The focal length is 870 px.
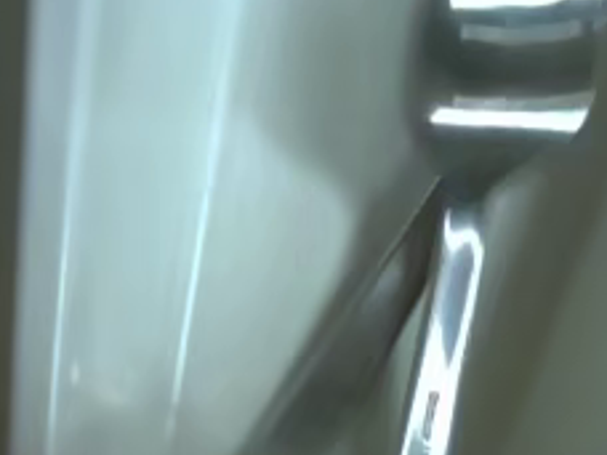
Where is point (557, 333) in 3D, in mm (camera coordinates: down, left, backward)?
(22, -53, -173)

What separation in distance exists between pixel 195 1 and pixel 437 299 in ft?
0.235

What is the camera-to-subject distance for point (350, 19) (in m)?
0.148

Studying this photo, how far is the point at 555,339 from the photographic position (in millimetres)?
174

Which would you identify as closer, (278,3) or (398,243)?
(278,3)

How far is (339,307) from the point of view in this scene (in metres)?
0.176

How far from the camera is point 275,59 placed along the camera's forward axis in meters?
0.152

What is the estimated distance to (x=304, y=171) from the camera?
0.534ft

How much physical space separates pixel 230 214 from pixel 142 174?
0.018m

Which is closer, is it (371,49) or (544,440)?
(371,49)

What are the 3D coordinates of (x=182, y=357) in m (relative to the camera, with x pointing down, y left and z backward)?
(0.027, 0.024, -0.185)

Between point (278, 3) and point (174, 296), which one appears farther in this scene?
point (174, 296)

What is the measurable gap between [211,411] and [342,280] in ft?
0.143

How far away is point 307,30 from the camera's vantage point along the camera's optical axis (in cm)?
15.0

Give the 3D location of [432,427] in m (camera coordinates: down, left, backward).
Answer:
(0.043, -0.028, -0.185)

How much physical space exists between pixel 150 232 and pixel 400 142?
0.159ft

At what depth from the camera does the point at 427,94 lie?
15.2 cm

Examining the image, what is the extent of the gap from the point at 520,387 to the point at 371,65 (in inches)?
3.07

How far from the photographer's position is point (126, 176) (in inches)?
6.23

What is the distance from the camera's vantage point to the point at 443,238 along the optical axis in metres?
0.164
